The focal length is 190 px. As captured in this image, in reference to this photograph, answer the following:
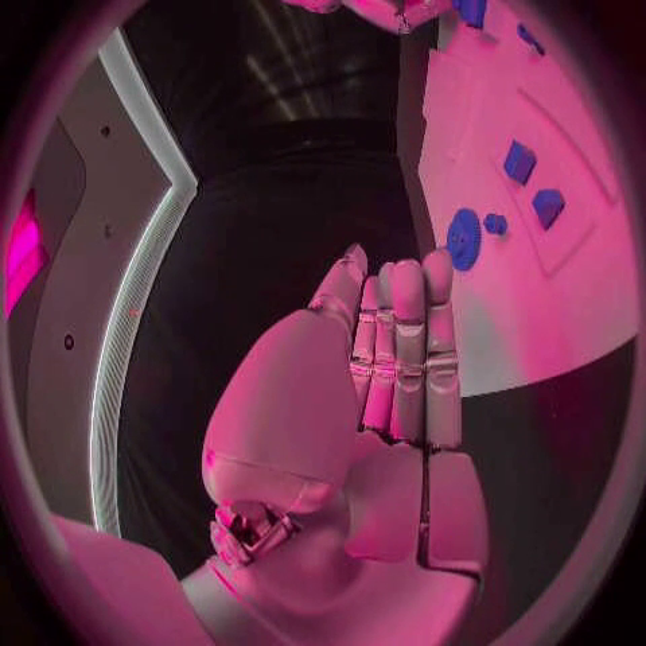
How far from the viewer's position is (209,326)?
2.435 feet

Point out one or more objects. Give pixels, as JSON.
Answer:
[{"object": "board", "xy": [565, 310]}]

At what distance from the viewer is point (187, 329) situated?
0.766m

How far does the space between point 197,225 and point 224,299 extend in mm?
691

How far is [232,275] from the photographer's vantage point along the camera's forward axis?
812mm

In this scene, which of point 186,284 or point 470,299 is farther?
point 186,284

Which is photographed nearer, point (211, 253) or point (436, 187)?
point (436, 187)

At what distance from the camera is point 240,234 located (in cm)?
90.1

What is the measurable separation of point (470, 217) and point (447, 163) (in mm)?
102

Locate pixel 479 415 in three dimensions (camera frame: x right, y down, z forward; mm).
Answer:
(161, 78, 138)

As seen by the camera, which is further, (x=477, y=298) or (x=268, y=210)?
(x=268, y=210)

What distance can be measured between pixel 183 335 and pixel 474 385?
1064 mm

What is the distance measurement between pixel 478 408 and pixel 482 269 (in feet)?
0.382

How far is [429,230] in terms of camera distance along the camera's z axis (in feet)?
0.951

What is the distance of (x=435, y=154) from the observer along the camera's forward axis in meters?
0.221

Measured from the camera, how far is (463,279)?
0.607 feet

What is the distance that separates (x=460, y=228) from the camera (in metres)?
0.163

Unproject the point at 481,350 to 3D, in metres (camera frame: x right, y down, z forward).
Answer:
(0.164, 0.024, 0.148)
